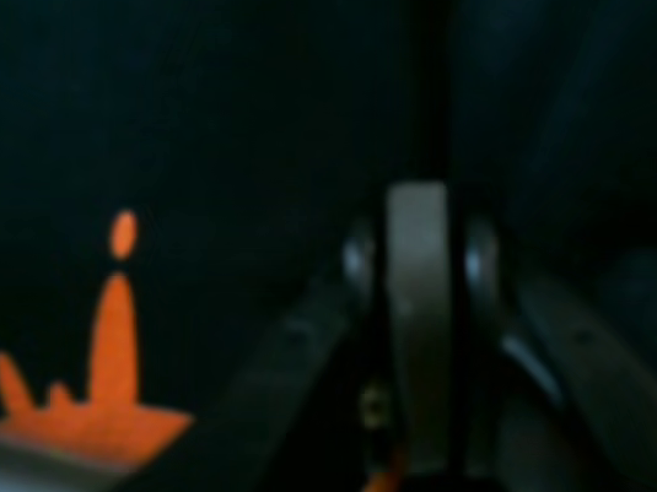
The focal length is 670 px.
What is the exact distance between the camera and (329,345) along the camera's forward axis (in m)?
0.083

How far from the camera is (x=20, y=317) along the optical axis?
135 millimetres

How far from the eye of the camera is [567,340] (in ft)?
0.251

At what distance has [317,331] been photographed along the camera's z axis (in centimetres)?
8.6

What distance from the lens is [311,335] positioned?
0.085 metres

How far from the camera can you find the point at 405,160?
0.408 ft
